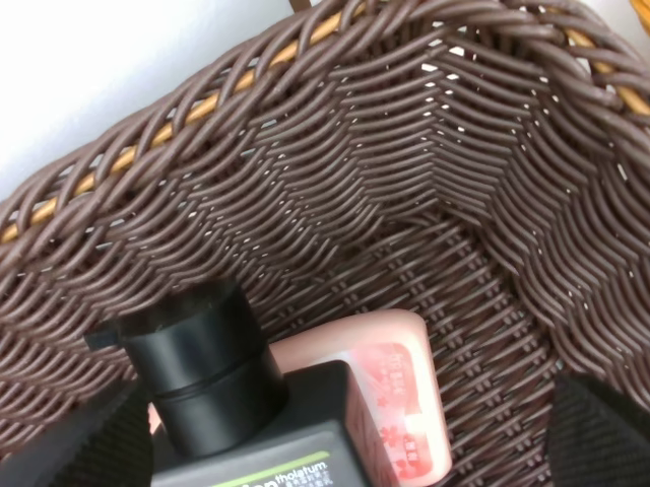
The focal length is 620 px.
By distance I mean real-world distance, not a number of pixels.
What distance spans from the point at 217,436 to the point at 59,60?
20.5 cm

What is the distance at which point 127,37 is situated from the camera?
289mm

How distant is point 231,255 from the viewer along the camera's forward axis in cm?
26.4

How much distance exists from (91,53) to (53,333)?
131 mm

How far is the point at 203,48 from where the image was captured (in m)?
0.282

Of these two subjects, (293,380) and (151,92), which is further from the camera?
(151,92)

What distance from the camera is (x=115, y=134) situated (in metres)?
0.205

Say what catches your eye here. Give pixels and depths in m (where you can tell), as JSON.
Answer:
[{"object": "dark grey bottle", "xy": [245, 407], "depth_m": 0.180}, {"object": "dark brown basket", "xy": [427, 152]}]

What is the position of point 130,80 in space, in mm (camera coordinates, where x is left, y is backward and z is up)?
(88, -287, 74)

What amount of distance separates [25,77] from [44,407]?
15.3 centimetres

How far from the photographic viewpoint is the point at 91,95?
289 mm

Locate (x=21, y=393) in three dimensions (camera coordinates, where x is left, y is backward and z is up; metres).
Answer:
(0.127, -0.263, -0.064)

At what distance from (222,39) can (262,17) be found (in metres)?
0.020

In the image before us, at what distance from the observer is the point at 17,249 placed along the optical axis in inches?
8.31

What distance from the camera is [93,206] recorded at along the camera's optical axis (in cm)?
21.1

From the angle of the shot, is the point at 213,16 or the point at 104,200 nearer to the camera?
the point at 104,200

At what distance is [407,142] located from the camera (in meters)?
0.249
